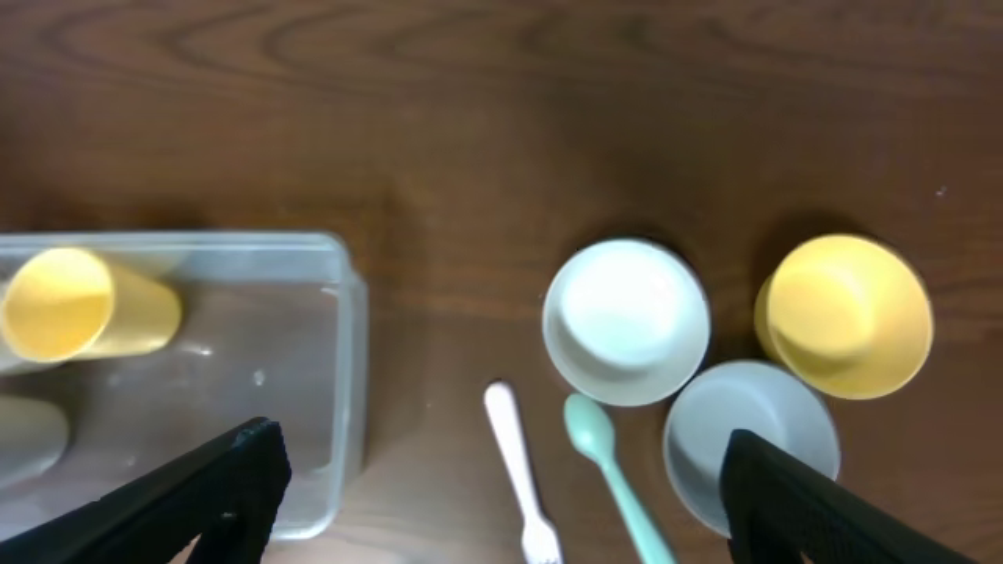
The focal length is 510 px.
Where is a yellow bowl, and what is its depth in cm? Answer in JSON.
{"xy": [843, 314], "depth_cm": 40.8}
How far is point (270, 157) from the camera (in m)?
0.44
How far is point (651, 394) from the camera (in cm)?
36.2
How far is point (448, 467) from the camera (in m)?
0.39
